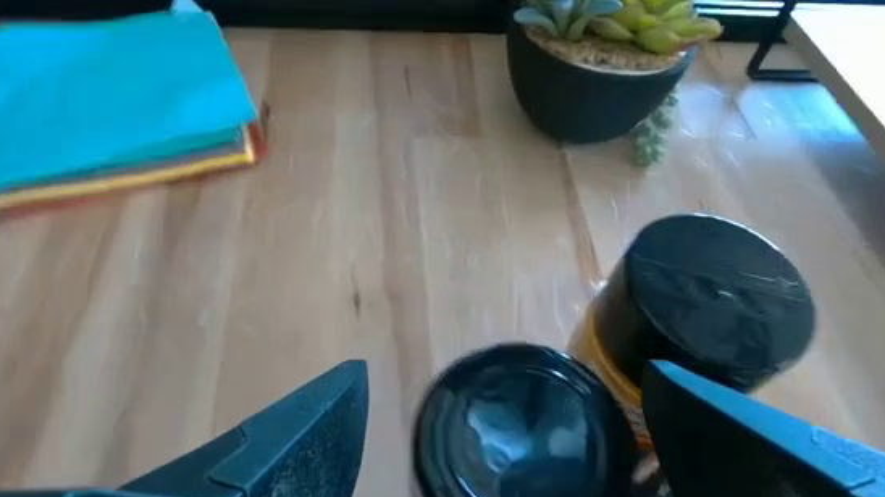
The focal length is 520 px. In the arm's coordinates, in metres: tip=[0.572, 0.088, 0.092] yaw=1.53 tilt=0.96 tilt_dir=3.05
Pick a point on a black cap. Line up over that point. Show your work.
Black cap: at (522, 434)
Spot straight below the gripper: (509, 379)
Offset right in the picture ~ 0.002 m
Offset up in the picture ~ -0.012 m
Picture right, in the arm's axes = (cos(yaw), sin(yaw)) = (cos(1.53), sin(1.53)) = (0.041, 0.999)
Picture up, in the arm's axes = (-sin(yaw), cos(yaw)) = (-0.999, 0.041)
Move = offset right * picture right + offset up * picture up = 0.002 * (0.041, 0.999) + (-0.012) * (-0.999, 0.041) = (0.012, 0.002) m
Target = tip + move = (0.572, 0.088) + (0.012, 0.002) = (0.584, 0.090) m
Length of the move = sqrt(0.012**2 + 0.002**2) = 0.012 m
Lined up to begin with (within 0.02 m)? 0.012 < 0.02, so yes
